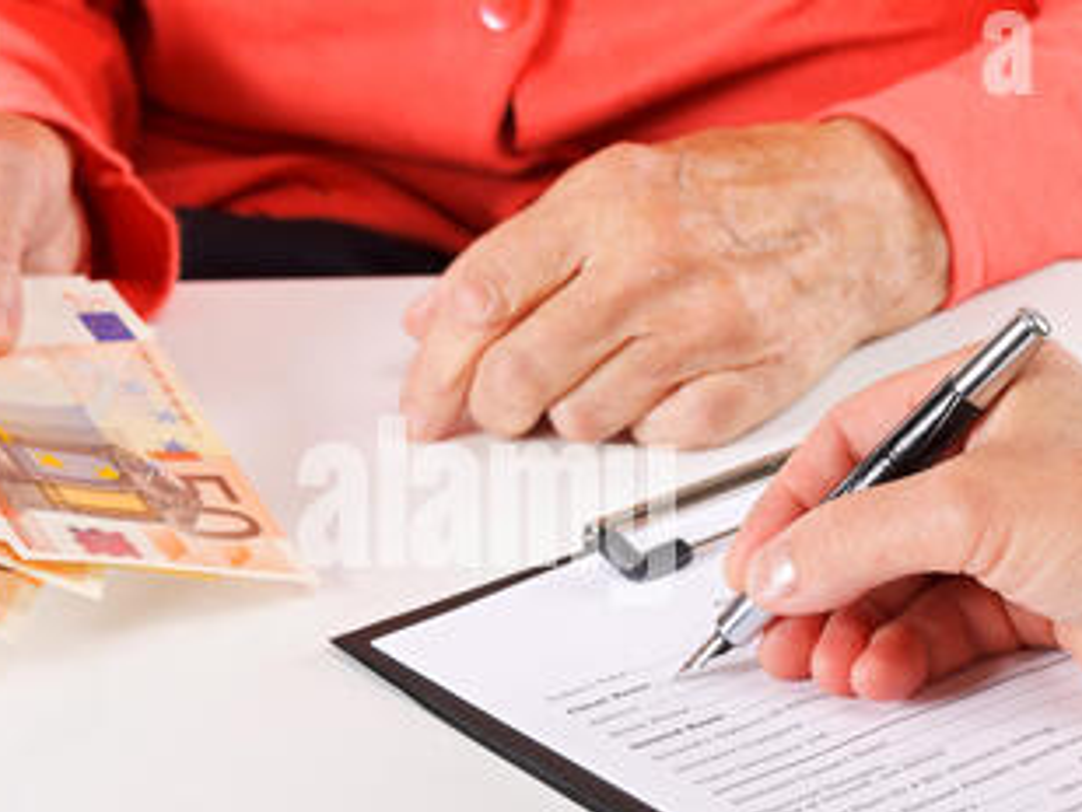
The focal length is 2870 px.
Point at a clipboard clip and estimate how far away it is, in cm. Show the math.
Position in the image: (677, 551)
Edges: (583, 554), (789, 456)
Apparent size = √((789 − 583)² + (554 − 456)²) = 228 px
Physical size ≈ 6.2 cm
Distance = focal length × physical size ÷ apparent size = 2870 × 6.2 ÷ 228 = 78.0 cm
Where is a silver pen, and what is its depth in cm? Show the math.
Position in the image: (905, 453)
Edges: (681, 677), (1041, 316)
Apparent size = √((1041 − 681)² + (677 − 316)²) = 510 px
Physical size ≈ 12.9 cm
Distance = focal length × physical size ÷ apparent size = 2870 × 12.9 ÷ 510 = 72.6 cm
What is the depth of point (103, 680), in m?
0.737
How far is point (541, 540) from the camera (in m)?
0.800
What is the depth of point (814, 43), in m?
1.013
